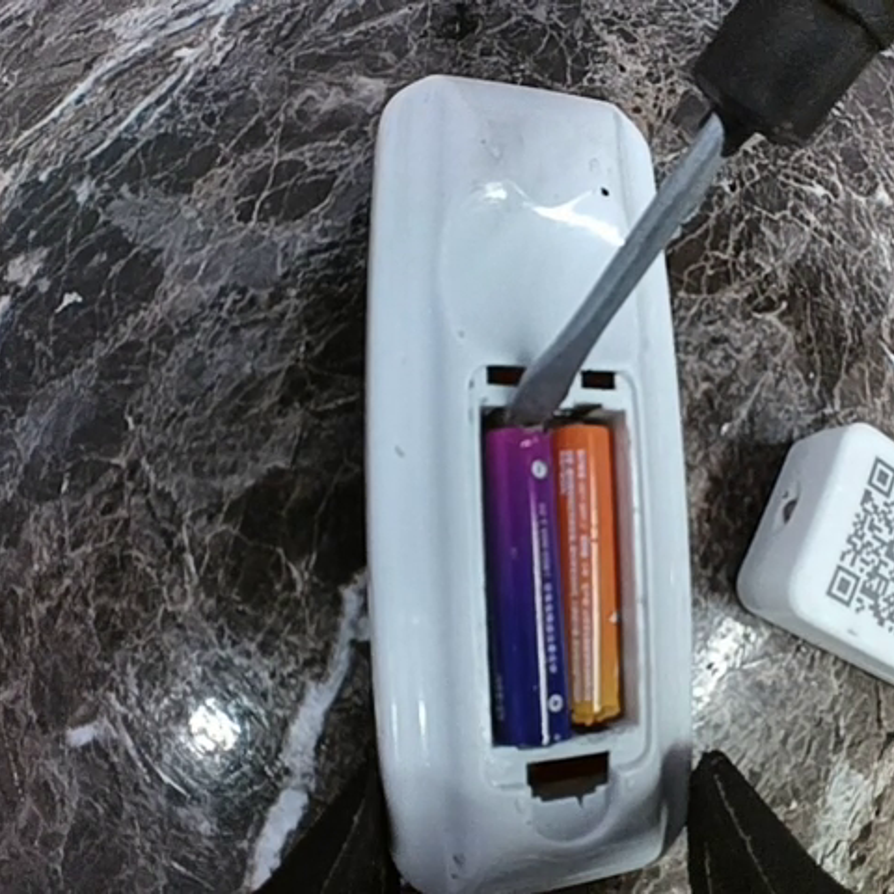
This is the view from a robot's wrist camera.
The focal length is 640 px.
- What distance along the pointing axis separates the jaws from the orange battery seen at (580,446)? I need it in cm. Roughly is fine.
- It's 2 cm.
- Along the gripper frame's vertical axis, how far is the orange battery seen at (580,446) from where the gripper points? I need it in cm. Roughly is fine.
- Move the gripper 5 cm up.
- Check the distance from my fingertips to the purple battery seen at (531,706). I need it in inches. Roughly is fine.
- About 1 in straight-line.
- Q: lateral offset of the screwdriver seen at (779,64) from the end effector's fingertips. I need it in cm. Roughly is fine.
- My estimate is 2 cm to the right.
